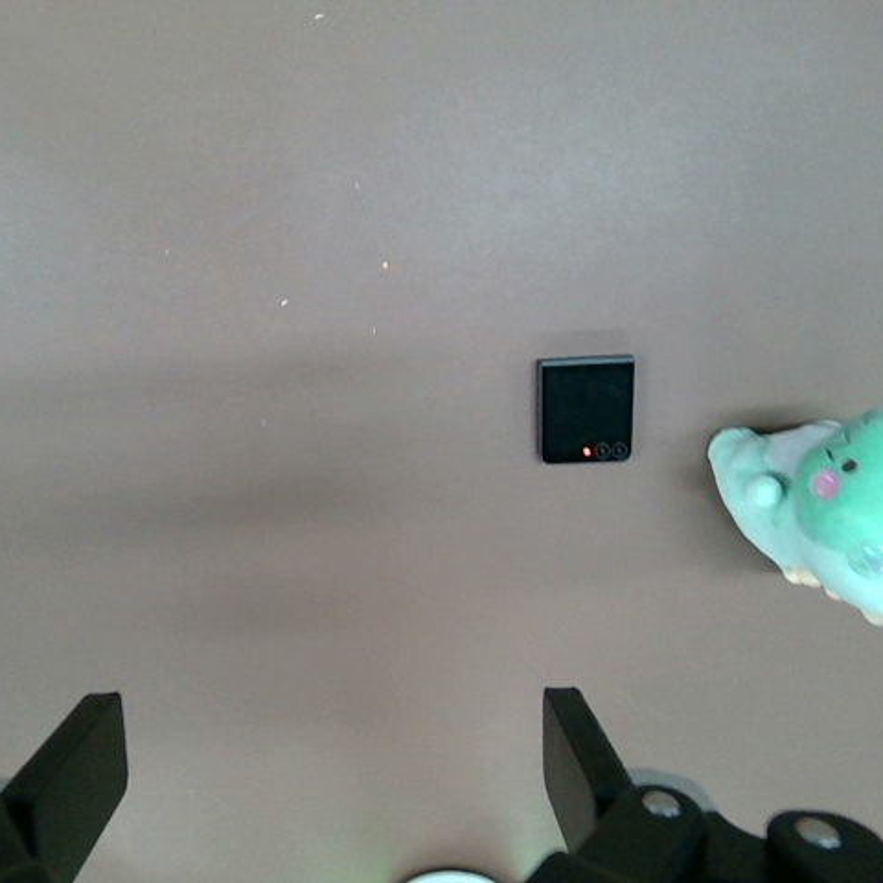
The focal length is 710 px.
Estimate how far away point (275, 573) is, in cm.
61.5
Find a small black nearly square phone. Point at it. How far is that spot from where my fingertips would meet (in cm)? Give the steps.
Where the fingertips would meet: pixel (334, 703), depth ≈ 16.4 cm
Small black nearly square phone: pixel (587, 390), depth ≈ 55.0 cm
Forward = object depth - fingertip depth = 55.0 - 16.4 = 38.6 cm
Right of the fingertips ≈ 17.0 cm
Down from the fingertips ≈ -10.1 cm
Distance = √(forward² + right² + down²) = √(38.6² + 17.0² + (-10.1)²) = 43.4 cm
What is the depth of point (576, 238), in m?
0.528
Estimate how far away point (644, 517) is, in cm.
58.1
